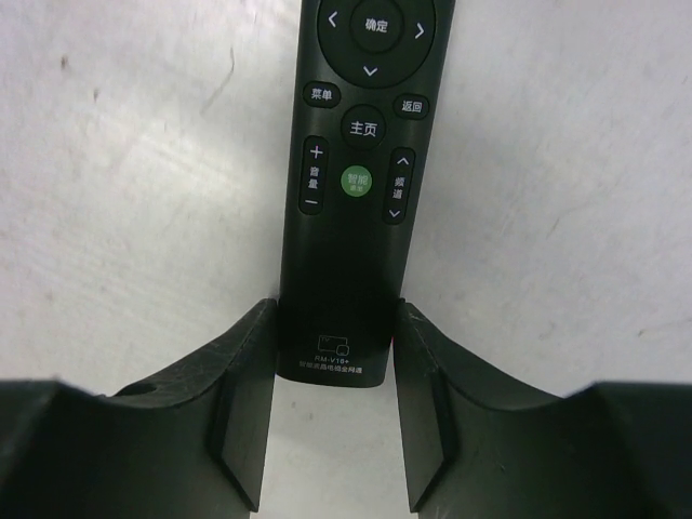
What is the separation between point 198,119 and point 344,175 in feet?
0.16

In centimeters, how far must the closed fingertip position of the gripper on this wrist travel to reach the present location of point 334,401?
4.2

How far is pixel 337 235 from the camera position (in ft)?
0.43

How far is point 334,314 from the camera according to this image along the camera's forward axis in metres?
0.14

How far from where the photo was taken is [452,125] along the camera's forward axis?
0.422 ft

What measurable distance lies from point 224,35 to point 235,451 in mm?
108

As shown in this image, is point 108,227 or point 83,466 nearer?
point 83,466

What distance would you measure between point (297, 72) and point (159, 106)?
0.04 m

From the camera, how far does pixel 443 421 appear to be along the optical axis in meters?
0.08

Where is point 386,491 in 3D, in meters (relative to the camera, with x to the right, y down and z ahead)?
(0.019, 0.103, 0.187)

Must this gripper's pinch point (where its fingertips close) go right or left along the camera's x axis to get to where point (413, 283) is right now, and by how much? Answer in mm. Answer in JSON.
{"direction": "right", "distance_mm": 27}

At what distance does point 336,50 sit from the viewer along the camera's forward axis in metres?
0.11

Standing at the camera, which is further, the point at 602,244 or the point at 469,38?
the point at 602,244

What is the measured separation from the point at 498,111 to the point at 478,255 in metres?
0.05

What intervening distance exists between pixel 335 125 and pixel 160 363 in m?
0.11

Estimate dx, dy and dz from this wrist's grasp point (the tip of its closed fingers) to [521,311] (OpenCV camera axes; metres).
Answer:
(0.067, 0.001, 0.004)

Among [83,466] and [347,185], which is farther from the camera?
[347,185]

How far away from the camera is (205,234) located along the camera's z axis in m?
0.14

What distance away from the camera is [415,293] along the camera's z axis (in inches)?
5.91

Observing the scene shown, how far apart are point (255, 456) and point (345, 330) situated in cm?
4.9

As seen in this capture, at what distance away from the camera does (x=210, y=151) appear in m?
0.13

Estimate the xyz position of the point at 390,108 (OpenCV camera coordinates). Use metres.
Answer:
(0.013, -0.042, 0.120)

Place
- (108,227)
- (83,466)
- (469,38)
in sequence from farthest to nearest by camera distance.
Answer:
(108,227), (469,38), (83,466)

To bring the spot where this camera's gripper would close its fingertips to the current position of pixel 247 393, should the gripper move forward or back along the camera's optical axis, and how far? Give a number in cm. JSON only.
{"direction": "back", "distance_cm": 5.3}

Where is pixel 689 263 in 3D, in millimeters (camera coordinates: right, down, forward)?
(120, 2, 146)

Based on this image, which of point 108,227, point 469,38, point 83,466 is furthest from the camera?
point 108,227

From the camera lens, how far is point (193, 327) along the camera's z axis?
0.15 m
